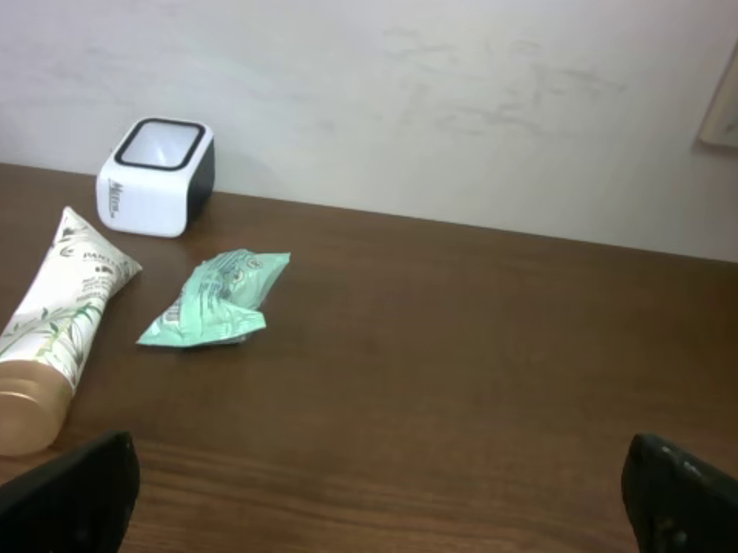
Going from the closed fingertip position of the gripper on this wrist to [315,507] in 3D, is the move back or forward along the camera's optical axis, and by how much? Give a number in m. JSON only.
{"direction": "forward", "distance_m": 0.175}

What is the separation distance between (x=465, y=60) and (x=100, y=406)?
18.36 inches

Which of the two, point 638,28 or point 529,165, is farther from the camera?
point 529,165

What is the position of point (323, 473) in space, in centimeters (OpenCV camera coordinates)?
(-2.6, 11.4, 28.8)

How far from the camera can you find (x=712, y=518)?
0.070 meters

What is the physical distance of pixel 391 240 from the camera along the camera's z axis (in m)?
0.565

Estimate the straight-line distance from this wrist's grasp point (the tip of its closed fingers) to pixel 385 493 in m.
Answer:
0.207

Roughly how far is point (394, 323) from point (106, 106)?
441 mm

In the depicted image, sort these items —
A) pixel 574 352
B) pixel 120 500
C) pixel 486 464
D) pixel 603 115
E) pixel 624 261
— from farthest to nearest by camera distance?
pixel 624 261, pixel 603 115, pixel 574 352, pixel 486 464, pixel 120 500

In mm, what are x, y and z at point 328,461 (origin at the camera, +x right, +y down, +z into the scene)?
(-24, 110, 296)

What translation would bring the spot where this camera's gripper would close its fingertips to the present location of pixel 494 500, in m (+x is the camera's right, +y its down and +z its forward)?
(0.071, 0.095, 0.191)

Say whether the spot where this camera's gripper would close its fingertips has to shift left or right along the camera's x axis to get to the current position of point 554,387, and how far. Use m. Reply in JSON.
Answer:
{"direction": "right", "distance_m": 0.139}

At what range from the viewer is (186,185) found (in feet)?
1.619

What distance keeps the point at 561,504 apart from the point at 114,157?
49.6 centimetres

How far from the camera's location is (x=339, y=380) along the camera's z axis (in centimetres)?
35.7

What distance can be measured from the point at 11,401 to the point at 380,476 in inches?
8.07

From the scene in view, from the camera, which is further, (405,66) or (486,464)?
(405,66)

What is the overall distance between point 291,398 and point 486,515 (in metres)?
0.142

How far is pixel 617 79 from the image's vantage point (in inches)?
20.51

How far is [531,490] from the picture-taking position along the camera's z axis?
0.963ft

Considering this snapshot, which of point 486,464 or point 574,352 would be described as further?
point 574,352

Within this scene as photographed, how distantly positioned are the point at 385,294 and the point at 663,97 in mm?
371

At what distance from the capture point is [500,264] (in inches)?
21.32

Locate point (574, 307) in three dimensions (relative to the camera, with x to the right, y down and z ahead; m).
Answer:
(0.200, 0.031, 0.481)

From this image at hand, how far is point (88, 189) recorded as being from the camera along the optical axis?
1.933 feet

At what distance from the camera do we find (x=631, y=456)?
0.304 feet

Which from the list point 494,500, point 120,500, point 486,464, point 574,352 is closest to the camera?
point 120,500
